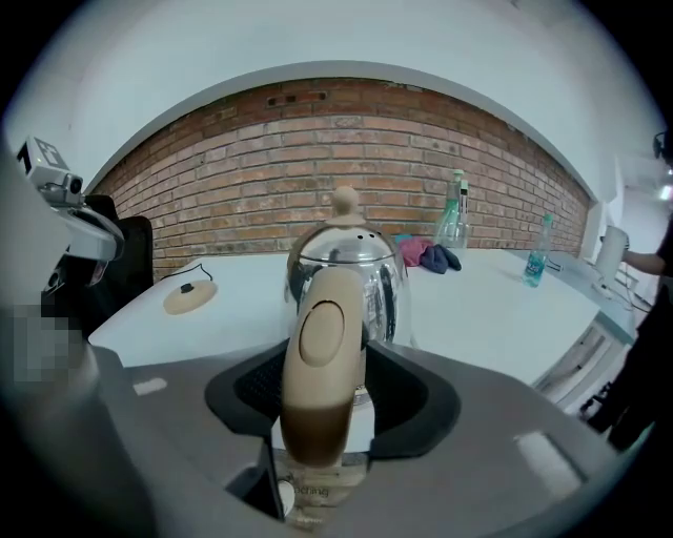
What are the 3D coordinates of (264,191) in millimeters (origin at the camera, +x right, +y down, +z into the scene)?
(-273, -283, 578)

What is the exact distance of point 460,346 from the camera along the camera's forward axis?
0.21 metres

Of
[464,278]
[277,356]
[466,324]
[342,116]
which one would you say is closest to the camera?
[277,356]

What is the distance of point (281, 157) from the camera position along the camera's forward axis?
1.742 feet

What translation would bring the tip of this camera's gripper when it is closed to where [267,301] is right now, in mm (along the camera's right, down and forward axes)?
(-150, 39, 257)

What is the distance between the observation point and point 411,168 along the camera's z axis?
54.4 centimetres

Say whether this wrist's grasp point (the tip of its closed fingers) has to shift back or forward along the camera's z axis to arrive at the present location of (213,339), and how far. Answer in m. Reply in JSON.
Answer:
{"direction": "forward", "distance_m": 0.142}

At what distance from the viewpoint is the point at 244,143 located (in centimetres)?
50.2

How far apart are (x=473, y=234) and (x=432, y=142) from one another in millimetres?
478

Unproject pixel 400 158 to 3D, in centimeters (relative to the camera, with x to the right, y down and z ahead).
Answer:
(25.9, -40.7, 53.0)

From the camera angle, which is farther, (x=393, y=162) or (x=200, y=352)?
(x=393, y=162)

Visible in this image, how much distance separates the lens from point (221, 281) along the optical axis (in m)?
0.45

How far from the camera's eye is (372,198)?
59.1cm

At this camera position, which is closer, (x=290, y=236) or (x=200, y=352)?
(x=200, y=352)

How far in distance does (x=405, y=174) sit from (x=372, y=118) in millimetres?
255

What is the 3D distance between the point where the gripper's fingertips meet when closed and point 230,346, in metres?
0.24

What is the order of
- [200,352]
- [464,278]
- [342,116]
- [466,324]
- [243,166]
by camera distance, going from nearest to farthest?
1. [200,352]
2. [466,324]
3. [464,278]
4. [342,116]
5. [243,166]

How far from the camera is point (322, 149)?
1.718ft

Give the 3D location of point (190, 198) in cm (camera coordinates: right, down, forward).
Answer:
(-66.6, -30.4, 57.1)

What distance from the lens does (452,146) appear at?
496 millimetres

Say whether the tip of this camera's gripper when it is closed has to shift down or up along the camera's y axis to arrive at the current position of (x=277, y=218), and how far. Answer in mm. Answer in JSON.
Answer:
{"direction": "up", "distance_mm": 235}

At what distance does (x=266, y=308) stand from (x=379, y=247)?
0.31 metres

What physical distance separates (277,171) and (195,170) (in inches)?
16.24

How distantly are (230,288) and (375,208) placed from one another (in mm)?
580

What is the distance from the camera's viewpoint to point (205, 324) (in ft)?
0.93

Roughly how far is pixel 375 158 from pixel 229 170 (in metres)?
0.59

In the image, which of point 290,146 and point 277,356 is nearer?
point 277,356
